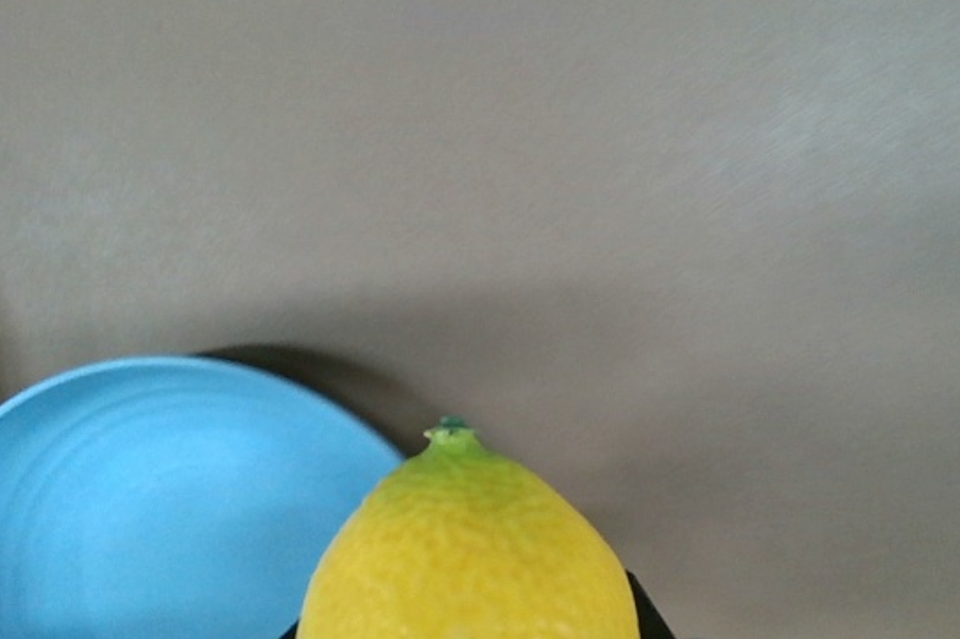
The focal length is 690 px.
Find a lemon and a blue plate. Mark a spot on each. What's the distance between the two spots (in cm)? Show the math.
Lemon: pixel (468, 629), depth ≈ 9.6 cm
Blue plate: pixel (159, 502), depth ≈ 24.1 cm
Offset across the image ≈ 12.5 cm
Depth offset = 24.1 − 9.6 = 14.5 cm
Total distance = √(offset across the image² + depth offset²) = √(12.5² + 14.5²) = 19.1 cm
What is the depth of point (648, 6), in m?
0.20
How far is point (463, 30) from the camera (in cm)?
21.0
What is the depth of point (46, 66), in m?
0.22
